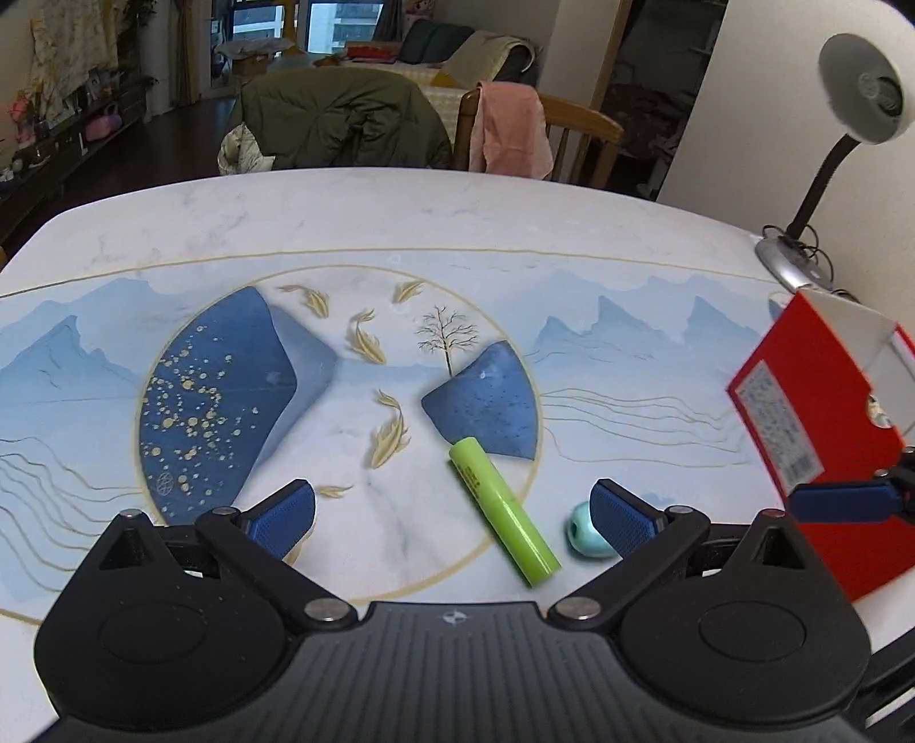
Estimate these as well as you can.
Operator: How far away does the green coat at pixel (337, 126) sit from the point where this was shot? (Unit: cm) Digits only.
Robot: 95.2
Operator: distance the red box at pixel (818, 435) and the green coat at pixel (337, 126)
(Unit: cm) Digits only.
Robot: 116.2
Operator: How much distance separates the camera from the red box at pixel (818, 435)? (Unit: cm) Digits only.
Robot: 21.2
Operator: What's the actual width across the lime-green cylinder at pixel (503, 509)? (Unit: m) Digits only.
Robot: 0.018
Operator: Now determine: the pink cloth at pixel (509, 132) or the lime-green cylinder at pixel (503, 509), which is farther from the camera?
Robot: pink cloth
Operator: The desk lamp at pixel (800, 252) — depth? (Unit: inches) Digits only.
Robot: 20.7
